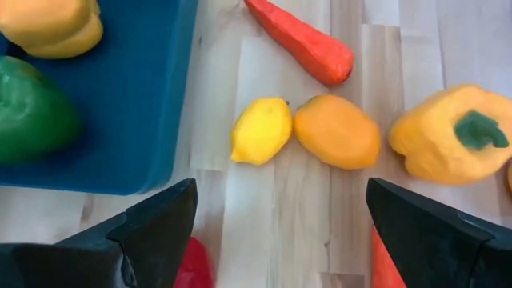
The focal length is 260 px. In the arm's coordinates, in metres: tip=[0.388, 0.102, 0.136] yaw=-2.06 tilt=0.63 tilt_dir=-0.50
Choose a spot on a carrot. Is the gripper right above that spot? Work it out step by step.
Carrot: pixel (322, 54)
Where the gripper would land: (268, 207)
Offset right in the picture ≈ 0.052 m
Offset up in the picture ≈ 0.140 m
Picture right, in the arm's axes = (cos(yaw), sin(yaw)) = (cos(-2.06), sin(-2.06)) = (-0.470, -0.883)
Picture up, in the arm's axes = (-sin(yaw), cos(yaw)) = (0.883, -0.470)
Move = offset right · picture right + offset up · picture up = 0.052 · (-0.470, -0.883) + 0.140 · (0.883, -0.470) = (0.099, -0.112) m
Goal = tip + move = (0.388, 0.102) + (0.099, -0.112) = (0.487, -0.010) m
Distance to move = √(0.099² + (-0.112)²) = 0.149 m
Lined up (within 0.02 m)? 0.149 ≥ 0.02, so no
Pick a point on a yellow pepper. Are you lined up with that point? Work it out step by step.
Yellow pepper: pixel (450, 136)
Where the gripper would land: (268, 207)
Offset right in the picture ≈ 0.129 m
Offset up in the picture ≈ 0.046 m
Picture right, in the arm's axes = (cos(yaw), sin(yaw)) = (cos(-2.06), sin(-2.06)) = (-0.470, -0.883)
Picture up, in the arm's axes = (-sin(yaw), cos(yaw)) = (0.883, -0.470)
Move = offset right · picture right + offset up · picture up = 0.129 · (-0.470, -0.883) + 0.046 · (0.883, -0.470) = (-0.020, -0.136) m
Goal = tip + move = (0.388, 0.102) + (-0.020, -0.136) = (0.368, -0.034) m
Distance to move = √((-0.020)² + (-0.136)²) = 0.137 m
Lined up (within 0.02 m)? 0.137 ≥ 0.02, so no
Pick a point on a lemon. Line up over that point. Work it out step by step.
Lemon: pixel (262, 128)
Where the gripper would land: (268, 207)
Offset right in the picture ≈ -0.006 m
Offset up in the picture ≈ 0.061 m
Picture right, in the arm's axes = (cos(yaw), sin(yaw)) = (cos(-2.06), sin(-2.06)) = (-0.470, -0.883)
Picture up, in the arm's axes = (-sin(yaw), cos(yaw)) = (0.883, -0.470)
Move = offset right · picture right + offset up · picture up = -0.006 · (-0.470, -0.883) + 0.061 · (0.883, -0.470) = (0.057, -0.023) m
Goal = tip + move = (0.388, 0.102) + (0.057, -0.023) = (0.445, 0.079) m
Distance to move = √(0.057² + (-0.023)²) = 0.061 m
Lined up to begin with (within 0.02 m)? 0.061 ≥ 0.02, so no
